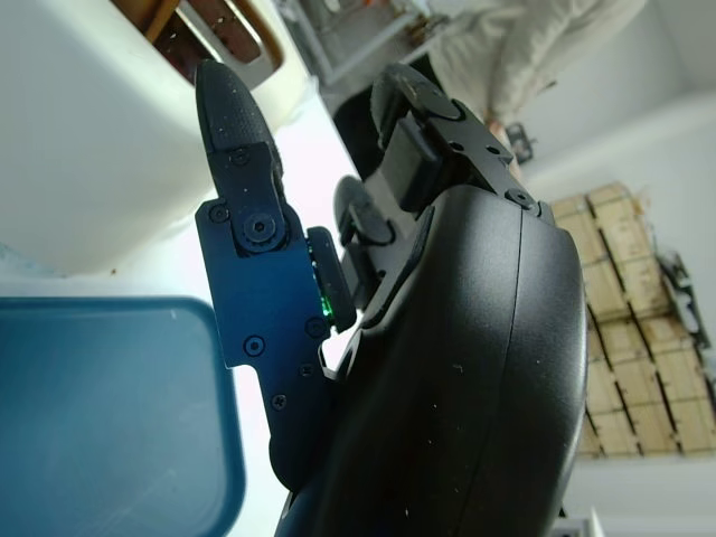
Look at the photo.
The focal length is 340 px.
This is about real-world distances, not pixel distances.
- Give an estimate of the distance between the point at [633, 391] and the point at [643, 393]. Tell me briefly.
- 0.07 m
- Between the point at [83, 55] and the point at [643, 393], which is further from where the shot was taken? Answer in a sentence.
- It would be the point at [643, 393].
- Give me the depth of the point at [55, 449]. Tell me briefly.
- About 0.17 m from the camera.
- Please report the distance between the lens and the point at [149, 467]. Tell me briefly.
- About 0.20 m.
- Give me the depth of the point at [563, 220]. Tell me briefly.
- 2.85 m or so.
- How far apart are the point at [606, 197] and the point at [83, 55] in real space, point to point? Answer in a sentence.
- It's about 3.36 m.
- Estimate depth: the point at [633, 391]. Answer in a sentence.
- Its depth is about 2.68 m.
- Please report the distance between the lens and the point at [606, 197]. Tell me briefly.
- Looks like 2.66 m.
